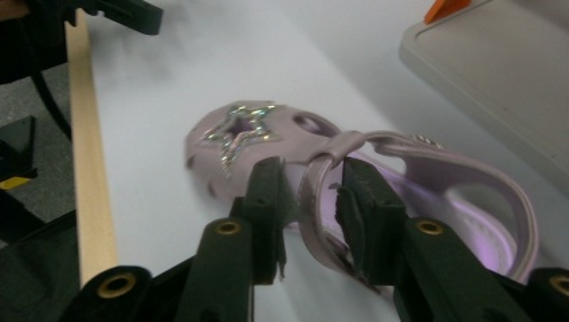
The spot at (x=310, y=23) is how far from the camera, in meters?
That's 0.27m.
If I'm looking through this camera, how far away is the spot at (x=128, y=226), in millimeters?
The depth is 181mm.
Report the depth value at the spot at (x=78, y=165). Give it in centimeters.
24cm from the camera.
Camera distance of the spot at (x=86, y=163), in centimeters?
24cm, roughly.
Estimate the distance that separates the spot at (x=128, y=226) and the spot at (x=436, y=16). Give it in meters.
Around 0.27m, point to point.
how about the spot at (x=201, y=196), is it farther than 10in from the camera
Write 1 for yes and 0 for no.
0
